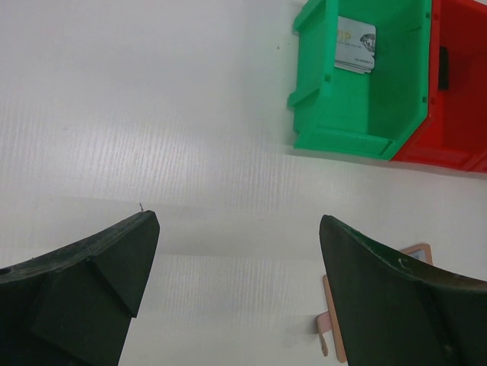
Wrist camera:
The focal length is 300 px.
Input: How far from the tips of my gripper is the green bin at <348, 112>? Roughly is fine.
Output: From the fingertips, the distance to the green bin at <348, 112> comes to 10 in.
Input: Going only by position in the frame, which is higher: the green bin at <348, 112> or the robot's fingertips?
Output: In the frame, the green bin at <348, 112> appears higher than the robot's fingertips.
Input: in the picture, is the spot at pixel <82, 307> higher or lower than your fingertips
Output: The spot at pixel <82, 307> is lower in the picture.
